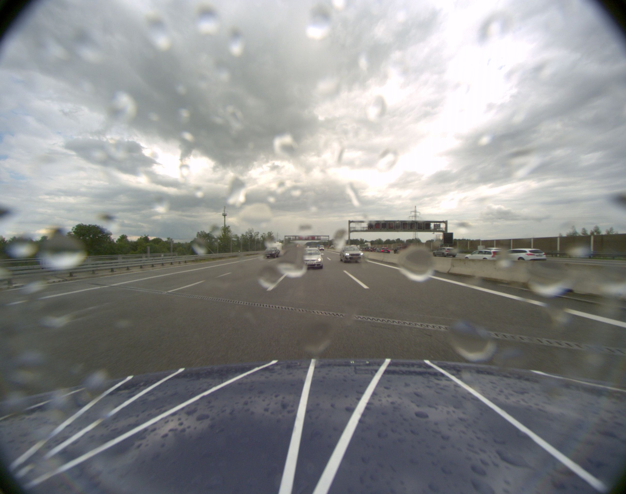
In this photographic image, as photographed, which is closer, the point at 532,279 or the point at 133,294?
the point at 532,279

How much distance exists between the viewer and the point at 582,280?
5960mm

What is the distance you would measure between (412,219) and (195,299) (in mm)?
58296

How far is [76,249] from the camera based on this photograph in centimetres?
5949

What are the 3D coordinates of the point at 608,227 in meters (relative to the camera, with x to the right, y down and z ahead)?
(55.18, -4.04, 41.15)

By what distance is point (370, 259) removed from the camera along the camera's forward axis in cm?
2363

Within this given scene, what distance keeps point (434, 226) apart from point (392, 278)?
54930 mm

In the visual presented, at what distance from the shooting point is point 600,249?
88.4 feet

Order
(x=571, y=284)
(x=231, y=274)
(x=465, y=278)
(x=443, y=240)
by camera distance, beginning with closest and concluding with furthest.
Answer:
(x=571, y=284), (x=465, y=278), (x=231, y=274), (x=443, y=240)

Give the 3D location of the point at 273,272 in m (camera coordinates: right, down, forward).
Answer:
(-2.77, 1.54, 14.72)

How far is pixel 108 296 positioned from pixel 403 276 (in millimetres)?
12341

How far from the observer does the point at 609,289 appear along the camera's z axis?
5.37 metres

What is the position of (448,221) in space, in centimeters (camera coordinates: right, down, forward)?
(3469, -724, 5685)

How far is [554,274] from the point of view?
21.8 ft

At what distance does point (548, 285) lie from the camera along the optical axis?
22.1 feet

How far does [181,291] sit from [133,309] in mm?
2540

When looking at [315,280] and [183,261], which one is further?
[183,261]

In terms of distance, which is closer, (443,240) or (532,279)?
(532,279)

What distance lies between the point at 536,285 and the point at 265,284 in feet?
32.1

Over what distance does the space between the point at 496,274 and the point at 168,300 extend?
12.1 meters

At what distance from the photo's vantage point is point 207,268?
63.2ft

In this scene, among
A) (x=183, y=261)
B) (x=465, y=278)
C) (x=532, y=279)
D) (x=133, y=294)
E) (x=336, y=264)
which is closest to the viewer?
(x=532, y=279)

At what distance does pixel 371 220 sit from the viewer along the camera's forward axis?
187 ft
